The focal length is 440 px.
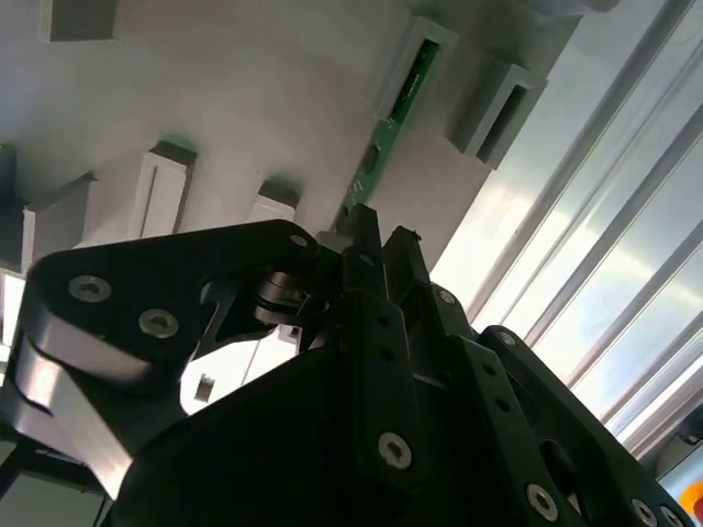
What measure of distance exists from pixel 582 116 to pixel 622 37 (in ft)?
0.102

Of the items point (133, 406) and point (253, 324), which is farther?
point (253, 324)

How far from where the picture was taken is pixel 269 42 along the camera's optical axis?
164mm

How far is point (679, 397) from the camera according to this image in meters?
0.263

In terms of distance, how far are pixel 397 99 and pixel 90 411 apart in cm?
13.6

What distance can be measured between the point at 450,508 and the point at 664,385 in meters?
0.260

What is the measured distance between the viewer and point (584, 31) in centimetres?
16.8

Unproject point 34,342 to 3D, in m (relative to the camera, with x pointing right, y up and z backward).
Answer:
(-0.051, -0.013, -0.070)

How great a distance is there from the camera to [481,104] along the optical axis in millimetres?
163

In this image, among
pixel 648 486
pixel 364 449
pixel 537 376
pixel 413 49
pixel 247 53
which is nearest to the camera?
pixel 364 449

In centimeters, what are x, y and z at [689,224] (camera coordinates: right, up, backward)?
(16.4, 1.7, -20.7)

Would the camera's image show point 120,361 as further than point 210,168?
No

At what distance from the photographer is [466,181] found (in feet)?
0.629

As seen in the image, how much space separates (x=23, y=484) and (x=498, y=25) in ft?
4.716

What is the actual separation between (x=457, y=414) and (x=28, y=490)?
1.417 meters

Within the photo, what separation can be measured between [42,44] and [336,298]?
155 millimetres

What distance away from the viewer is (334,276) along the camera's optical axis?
4.80 inches

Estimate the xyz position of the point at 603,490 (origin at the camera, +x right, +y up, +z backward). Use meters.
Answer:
(0.049, -0.045, -0.083)

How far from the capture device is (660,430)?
0.904 ft

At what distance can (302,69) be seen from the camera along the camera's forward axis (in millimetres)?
169

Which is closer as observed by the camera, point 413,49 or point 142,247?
point 142,247

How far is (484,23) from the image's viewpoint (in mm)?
161

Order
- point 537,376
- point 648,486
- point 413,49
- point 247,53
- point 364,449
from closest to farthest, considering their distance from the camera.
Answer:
point 364,449 → point 648,486 → point 537,376 → point 413,49 → point 247,53
